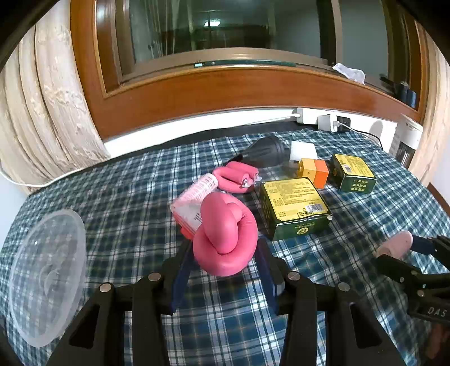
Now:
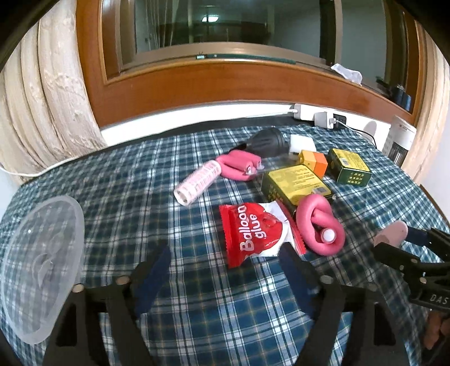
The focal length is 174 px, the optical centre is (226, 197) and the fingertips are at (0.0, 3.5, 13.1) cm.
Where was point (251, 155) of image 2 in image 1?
[247, 167]
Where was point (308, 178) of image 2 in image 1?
[304, 193]
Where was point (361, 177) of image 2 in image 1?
[365, 184]
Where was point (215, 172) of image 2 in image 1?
[211, 186]
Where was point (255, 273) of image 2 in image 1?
[246, 290]
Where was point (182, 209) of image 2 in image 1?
[178, 224]
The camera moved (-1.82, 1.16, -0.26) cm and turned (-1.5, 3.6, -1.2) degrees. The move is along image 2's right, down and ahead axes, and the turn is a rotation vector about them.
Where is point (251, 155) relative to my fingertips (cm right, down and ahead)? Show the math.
In image 1: (247, 167)
Lens distortion: small
With the camera's turn undone = (247, 167) rotated by (1.5, -3.6, 1.2) degrees = (237, 163)
Shift in x = 237 - 251 = -14 px
Pixels from centre = 237 - 226 = 11 px
Depth = (focal length * move right - pixels from centre * move ahead) / shift = (174 * (-1.82) - 11 * (-0.26)) / (-14) = (-316.68 - (-2.86)) / (-14) = -313.82 / (-14) = 22.4 cm
Right of the camera: about 3.2 cm
Down from the camera: about -5.6 cm
From the fingertips = (right, down, depth) - fingertips = (3.2, -5.6, 22.4) - (0.0, 3.5, 13.1) = (3.2, -9.1, 9.3) cm
Would closing now pinch that exact spot? no
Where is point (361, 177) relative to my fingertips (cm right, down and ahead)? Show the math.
In image 1: (365, 184)
Lens distortion: large, but it has little effect on this depth
With the camera's turn undone = (365, 184) rotated by (1.5, -3.6, 1.2) degrees = (348, 183)
Shift in x = 348 - 361 = -13 px
Pixels from centre = 348 - 226 = 122 px
Depth = (focal length * move right - pixels from centre * move ahead) / shift = (174 * (-1.82) - 122 * (-0.26)) / (-13) = (-316.68 - (-31.72)) / (-13) = -284.96 / (-13) = 21.9 cm
Right of the camera: about 22.2 cm
Down from the camera: about -3.3 cm
From the fingertips = (right, down, depth) - fingertips = (22.2, -3.3, 21.9) - (0.0, 3.5, 13.1) = (22.2, -6.8, 8.8) cm
Would closing now pinch that exact spot? no
